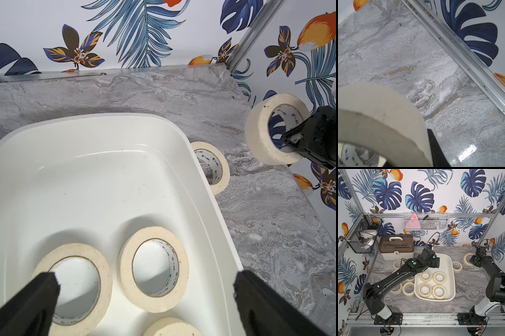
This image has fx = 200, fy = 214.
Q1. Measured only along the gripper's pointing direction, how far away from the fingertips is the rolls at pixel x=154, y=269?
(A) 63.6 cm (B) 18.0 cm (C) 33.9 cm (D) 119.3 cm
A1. B

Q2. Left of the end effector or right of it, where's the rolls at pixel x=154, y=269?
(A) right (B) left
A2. A

